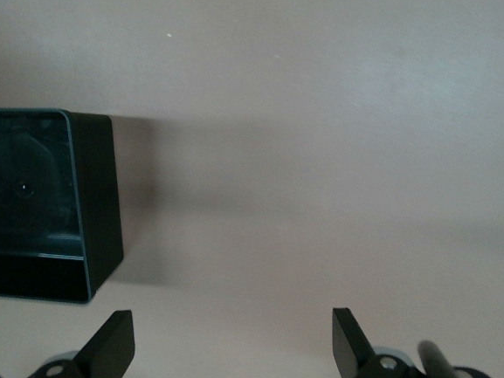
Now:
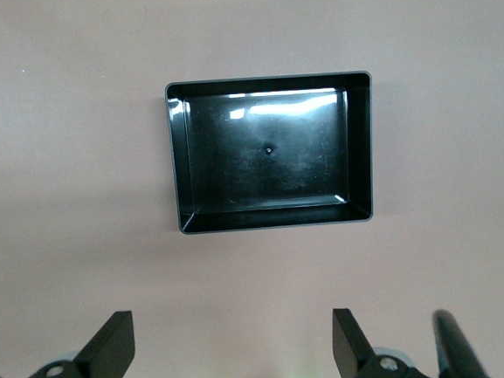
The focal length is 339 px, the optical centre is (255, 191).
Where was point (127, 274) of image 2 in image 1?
[251, 326]
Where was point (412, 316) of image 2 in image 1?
out of view
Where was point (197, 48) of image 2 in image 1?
[431, 35]
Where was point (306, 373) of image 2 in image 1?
out of view
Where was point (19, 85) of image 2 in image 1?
[159, 57]
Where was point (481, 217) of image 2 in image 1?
out of view
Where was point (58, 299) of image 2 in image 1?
[160, 336]
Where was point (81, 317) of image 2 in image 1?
[184, 361]
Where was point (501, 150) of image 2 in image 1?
out of view
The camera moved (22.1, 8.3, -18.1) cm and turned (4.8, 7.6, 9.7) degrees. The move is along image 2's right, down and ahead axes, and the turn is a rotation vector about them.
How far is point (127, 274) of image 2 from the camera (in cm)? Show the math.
Match in image 1: (251, 326)
Lens distortion: small
Corrected for the turn = (251, 326) rotated by (-4.8, -7.6, -9.7) degrees = (231, 364)
Parallax in x = 231 - 127 = 104 px
Pixels from centre = 231 - 255 = -24 px
Depth = (focal length · move right - pixels from centre · move ahead) / parallax = (339 · 22.1 - (-24) · (-18.1)) / 104 = (7491.9 - 434.4) / 104 = 7057.5 / 104 = 67.9 cm
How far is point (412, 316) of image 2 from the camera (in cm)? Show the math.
Match in image 1: out of view, so can't triangulate
Depth ≈ 69.3 cm
